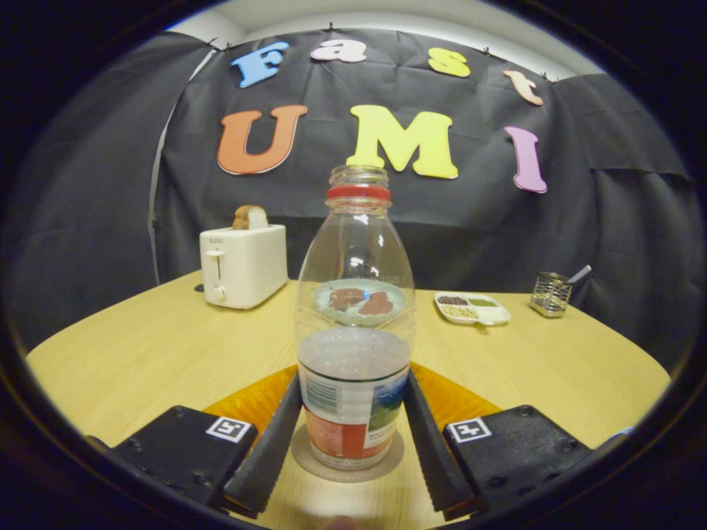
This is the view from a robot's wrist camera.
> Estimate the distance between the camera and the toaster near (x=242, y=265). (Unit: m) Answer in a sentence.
Relative to the camera, the toaster near (x=242, y=265) sits at a depth of 0.389 m.
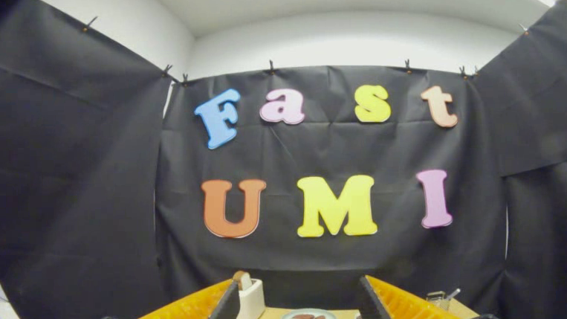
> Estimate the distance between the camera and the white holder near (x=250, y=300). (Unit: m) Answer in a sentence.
Relative to the camera, the white holder near (x=250, y=300) sits at a depth of 0.669 m.
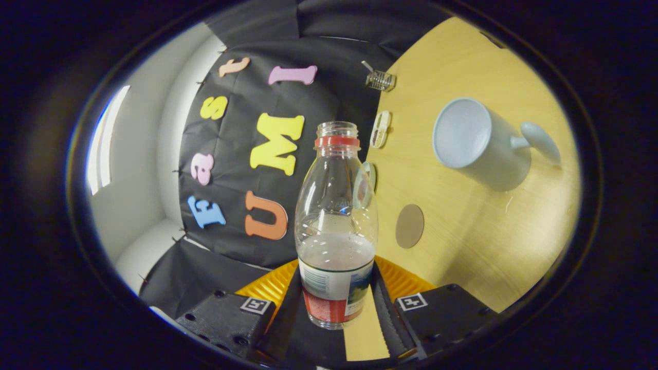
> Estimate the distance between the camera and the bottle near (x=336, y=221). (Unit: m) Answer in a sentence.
Relative to the camera, the bottle near (x=336, y=221) sits at a depth of 0.099 m.
